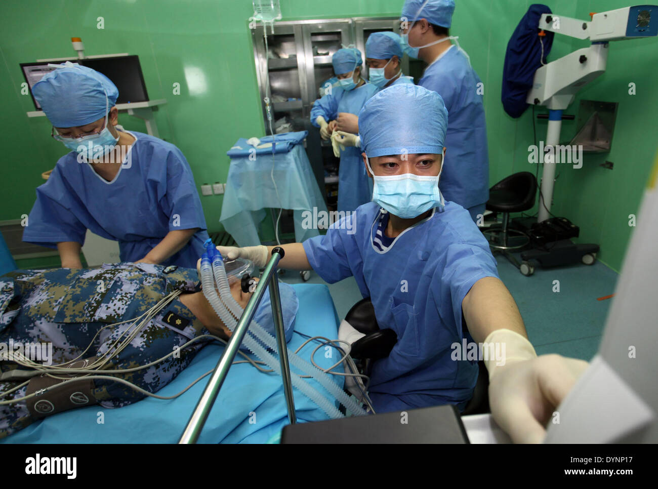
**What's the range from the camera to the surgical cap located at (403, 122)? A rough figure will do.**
901 millimeters

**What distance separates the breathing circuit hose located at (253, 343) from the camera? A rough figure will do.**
827 millimeters

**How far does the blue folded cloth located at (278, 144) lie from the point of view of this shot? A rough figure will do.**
2037 millimeters

